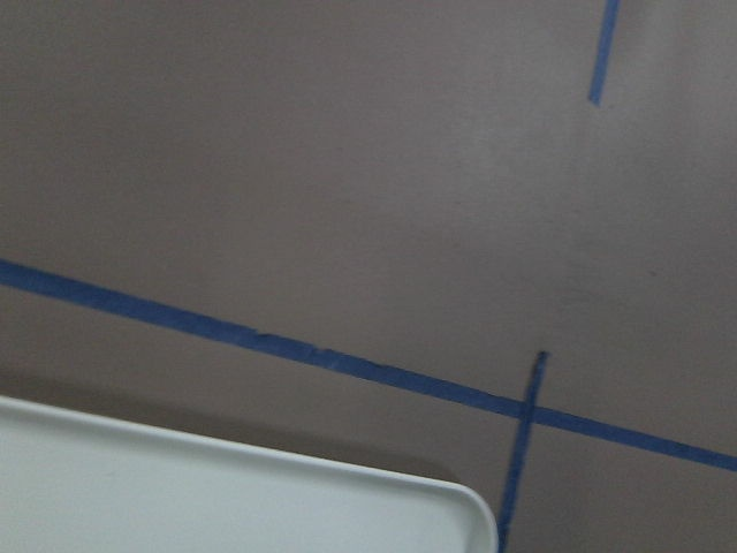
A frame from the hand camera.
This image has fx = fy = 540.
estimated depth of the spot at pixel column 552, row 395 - 31.6 centimeters
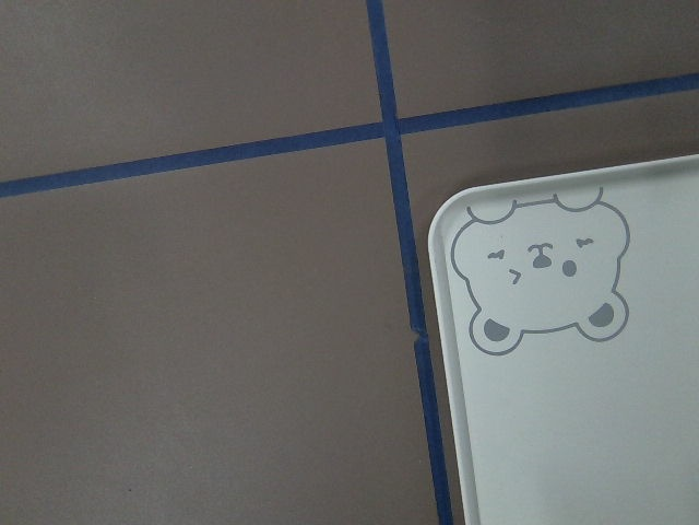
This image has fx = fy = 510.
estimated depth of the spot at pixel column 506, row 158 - 32.3 centimeters
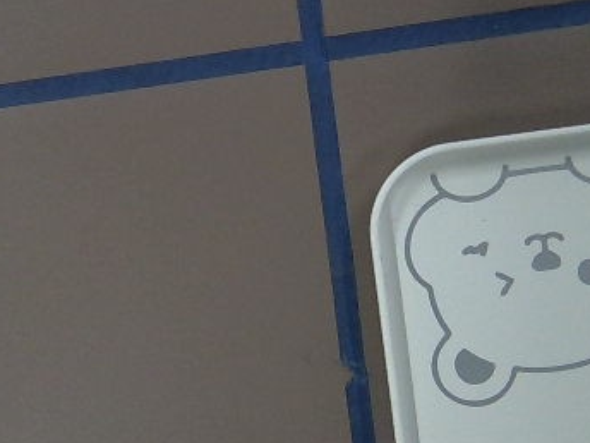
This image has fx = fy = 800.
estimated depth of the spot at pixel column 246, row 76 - 33.4 centimeters
